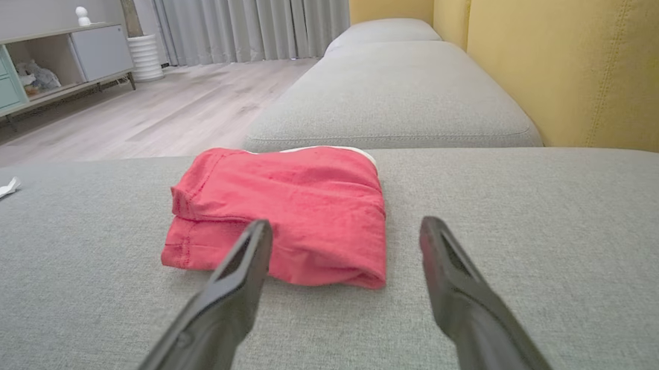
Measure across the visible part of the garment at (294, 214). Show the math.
Real size ~ 15.8 cm
Endpoints: (173, 208), (385, 219)
Size in the image = sqrt((385 - 173)**2 + (219 - 208)**2) = 212 px
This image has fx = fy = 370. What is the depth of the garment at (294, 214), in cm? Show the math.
Depth = focal length * real size / size in the image = 370 * 15.8 / 212 = 27.6 cm
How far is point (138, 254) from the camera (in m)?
0.315
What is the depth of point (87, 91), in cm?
290.8
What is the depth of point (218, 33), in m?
3.638
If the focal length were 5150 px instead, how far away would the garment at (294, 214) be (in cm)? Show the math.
Depth = focal length * real size / size in the image = 5150 * 15.8 / 212 = 383.8 cm
